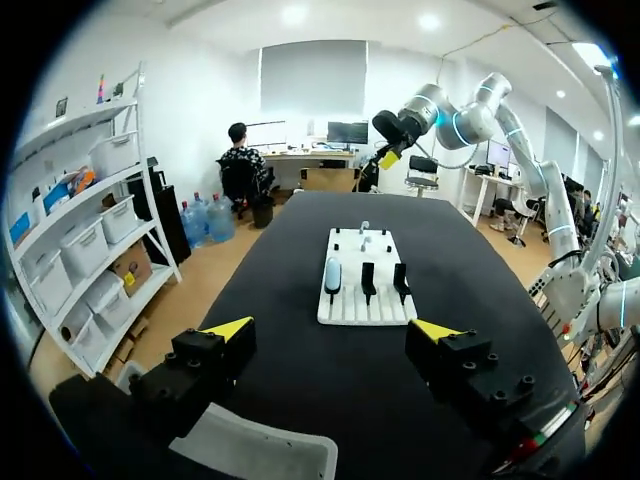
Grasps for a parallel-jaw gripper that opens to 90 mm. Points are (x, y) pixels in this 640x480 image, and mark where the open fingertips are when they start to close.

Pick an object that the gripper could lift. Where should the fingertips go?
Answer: [[318, 281], [347, 282]]

